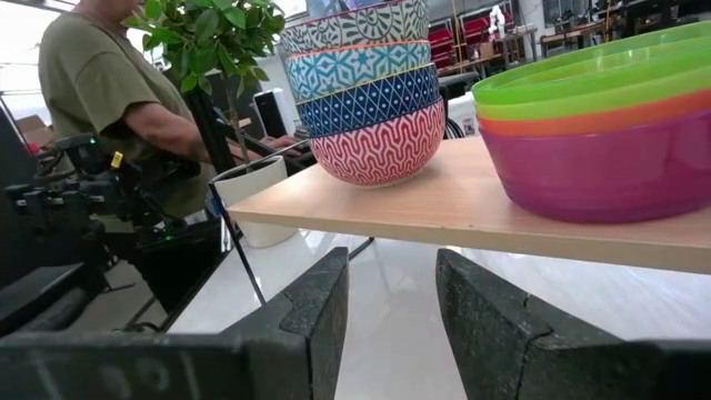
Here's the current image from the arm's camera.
Is the gripper more to the left than the purple bowl located at x=626, y=176 is?
A. No B. Yes
=> B
What advance is still needed to bring the fingertips level with the purple bowl located at x=626, y=176?
A. 2.2 inches B. 0.6 inches C. 1.1 inches D. 0.3 inches
=> A
Project the fingertip-to-pink bowl located at x=371, y=156 vector onto the approach axis: how long is it?
A. 3.3 inches B. 15.0 inches C. 7.0 inches D. 1.5 inches
=> C
